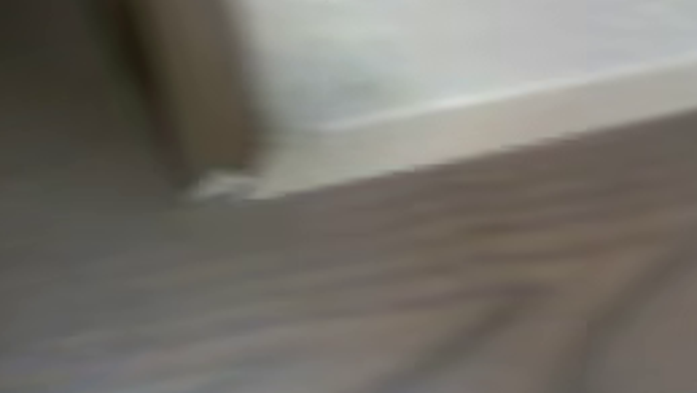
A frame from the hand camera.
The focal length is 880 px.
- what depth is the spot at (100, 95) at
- Around 28.2 centimeters
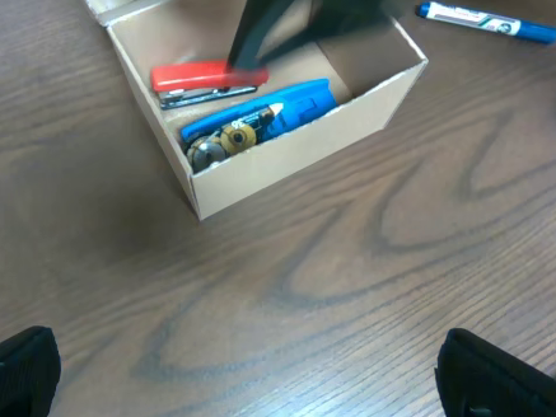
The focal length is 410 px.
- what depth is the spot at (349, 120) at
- Around 32.1 centimeters
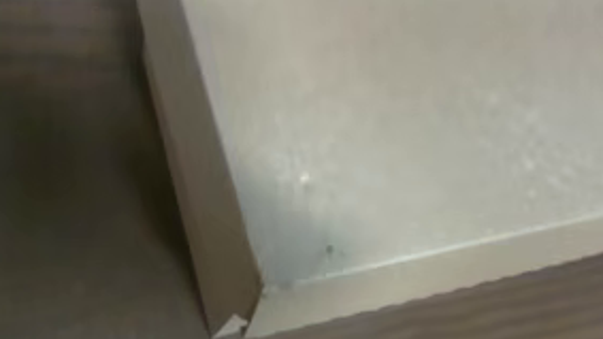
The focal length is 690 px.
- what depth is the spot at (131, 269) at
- Around 29.2 centimeters
